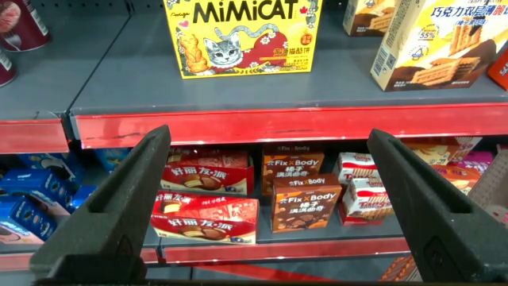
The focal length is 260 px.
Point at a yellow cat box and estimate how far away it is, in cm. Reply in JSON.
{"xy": [239, 36], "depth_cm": 32.3}
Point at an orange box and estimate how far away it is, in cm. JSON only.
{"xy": [463, 177], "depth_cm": 62.0}
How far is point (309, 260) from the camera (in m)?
0.756
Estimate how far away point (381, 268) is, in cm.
79.0
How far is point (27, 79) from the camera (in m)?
0.344
